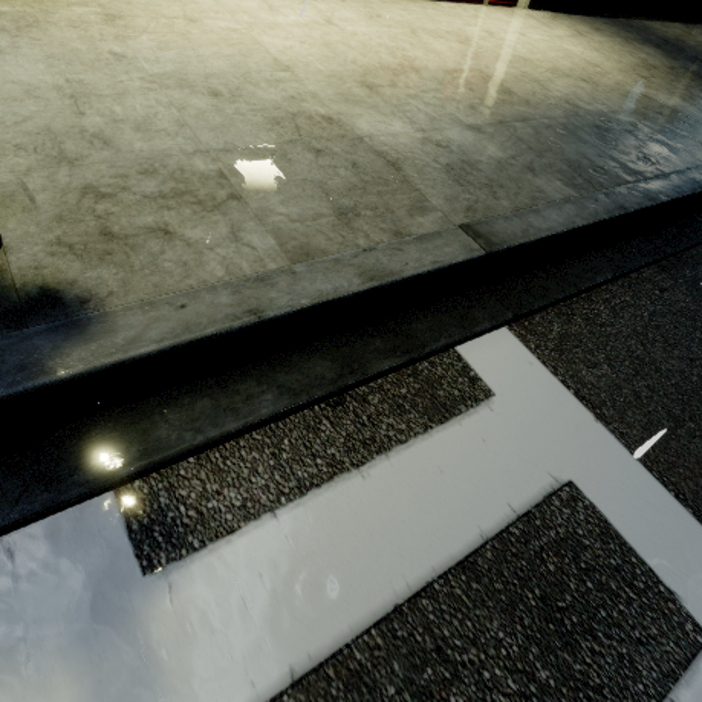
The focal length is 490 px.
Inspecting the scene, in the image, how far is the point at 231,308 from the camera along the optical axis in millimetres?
2463

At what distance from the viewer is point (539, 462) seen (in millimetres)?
2481

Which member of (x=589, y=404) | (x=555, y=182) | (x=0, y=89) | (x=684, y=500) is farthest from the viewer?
(x=555, y=182)

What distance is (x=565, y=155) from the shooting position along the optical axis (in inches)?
175

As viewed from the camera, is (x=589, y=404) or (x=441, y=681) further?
(x=589, y=404)

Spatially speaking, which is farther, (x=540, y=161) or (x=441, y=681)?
(x=540, y=161)

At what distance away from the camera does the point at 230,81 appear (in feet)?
13.8

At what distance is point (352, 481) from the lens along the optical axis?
2.27 m

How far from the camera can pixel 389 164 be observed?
3736 millimetres

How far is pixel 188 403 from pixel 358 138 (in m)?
2.66

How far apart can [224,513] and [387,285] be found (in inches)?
57.3

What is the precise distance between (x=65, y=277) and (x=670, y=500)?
3.23 metres

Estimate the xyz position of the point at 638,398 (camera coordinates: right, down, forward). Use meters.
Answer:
(1.79, 0.29, 2.89)

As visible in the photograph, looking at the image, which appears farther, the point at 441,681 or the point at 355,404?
the point at 355,404

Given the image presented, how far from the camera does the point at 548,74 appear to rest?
606 cm

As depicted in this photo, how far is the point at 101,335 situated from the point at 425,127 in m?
3.33

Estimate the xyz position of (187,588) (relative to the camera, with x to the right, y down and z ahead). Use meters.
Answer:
(-0.59, 0.87, 1.91)

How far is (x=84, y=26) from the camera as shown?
440 centimetres

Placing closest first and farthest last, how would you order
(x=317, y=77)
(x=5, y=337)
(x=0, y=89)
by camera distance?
(x=5, y=337)
(x=0, y=89)
(x=317, y=77)

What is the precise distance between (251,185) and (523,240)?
188cm

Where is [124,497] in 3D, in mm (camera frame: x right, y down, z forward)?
(-900, 588, 2093)

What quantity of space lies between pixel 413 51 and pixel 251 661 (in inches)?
242

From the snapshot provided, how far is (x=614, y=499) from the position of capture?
240cm
